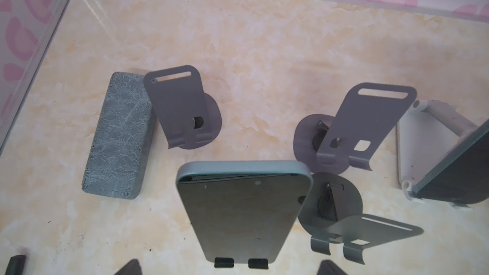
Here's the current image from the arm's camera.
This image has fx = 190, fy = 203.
[request] Which edge of the image, left or right, should be trimmed inward to remove the teal-edged phone located at (242, 199) while keeping the grey block located at (116, 165)?
[reply] right
[request] To push the grey block located at (116, 165) toward the teal-edged phone located at (242, 199), should I put my hand on the right or left side of the grey block located at (116, 165), as seen from the camera?
[reply] left
